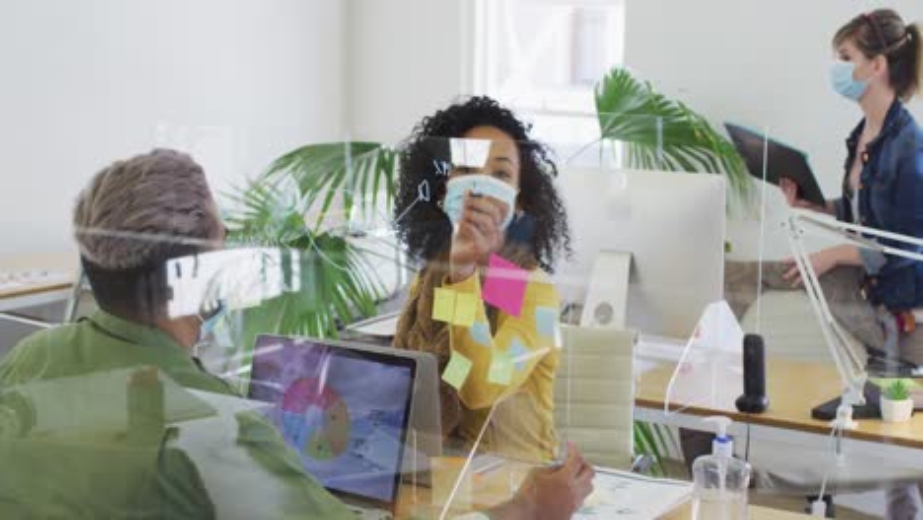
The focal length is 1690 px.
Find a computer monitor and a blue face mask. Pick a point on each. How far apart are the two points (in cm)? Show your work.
Computer monitor: at (651, 241), depth ≈ 433.2 cm
Blue face mask: at (480, 190), depth ≈ 373.1 cm
Gap in the image plane ≈ 46.0 cm
Depth gap = 433.2 - 373.1 = 60.1 cm
Distance = √(gap in the image plane² + depth gap²) = √(46.0² + 60.1²) = 75.7 cm
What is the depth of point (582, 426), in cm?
395.7
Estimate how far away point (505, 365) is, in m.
3.748
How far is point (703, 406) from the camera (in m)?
4.339
